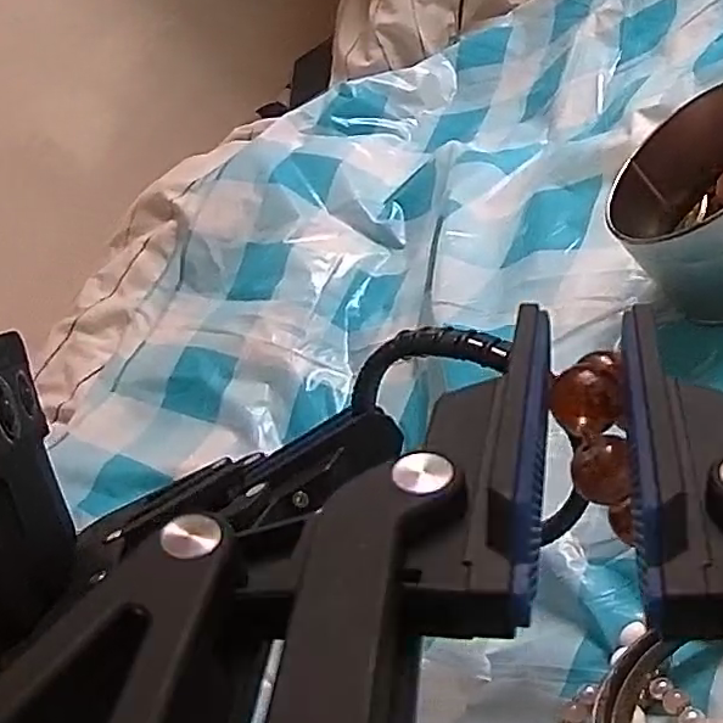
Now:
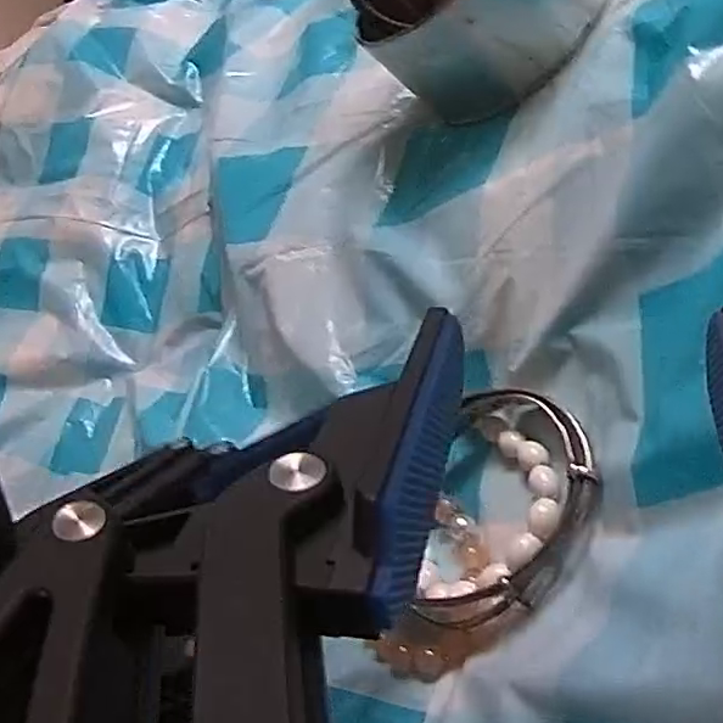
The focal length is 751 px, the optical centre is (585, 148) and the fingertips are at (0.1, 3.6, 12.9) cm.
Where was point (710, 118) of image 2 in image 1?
out of view
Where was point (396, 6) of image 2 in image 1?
[647, 198]
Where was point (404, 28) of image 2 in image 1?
[666, 233]
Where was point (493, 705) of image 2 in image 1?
out of view
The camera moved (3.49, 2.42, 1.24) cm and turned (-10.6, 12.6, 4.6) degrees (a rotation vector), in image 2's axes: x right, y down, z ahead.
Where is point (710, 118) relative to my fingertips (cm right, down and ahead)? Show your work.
Match in image 1: out of view, so can't triangulate
Depth ≈ 18.9 cm
Right of the camera = (x - centre x) * depth / focal length = (710 - 585) * 18.9 / 751 = 3.1 cm
Down from the camera = (y - centre y) * depth / focal length = (118 - 148) * 18.9 / 751 = -0.8 cm
From the fingertips = (right, down, depth) - fingertips = (3.1, -0.8, 18.9) - (0.1, 3.6, 12.9) = (3.0, -4.4, 6.0) cm
Is that point where the fingertips would close? no
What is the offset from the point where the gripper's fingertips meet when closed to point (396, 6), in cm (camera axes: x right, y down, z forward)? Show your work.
Match in image 1: (647, 198)
Lens distortion: too large to triangulate
Depth ≈ 31.0 cm
Right of the camera ≈ -8.1 cm
Down from the camera ≈ -6.1 cm
From the fingertips = (right, down, depth) - fingertips = (-8.1, -6.1, 31.0) - (0.1, 3.6, 12.9) = (-8.2, -9.7, 18.1) cm
Is that point where the fingertips would close? no
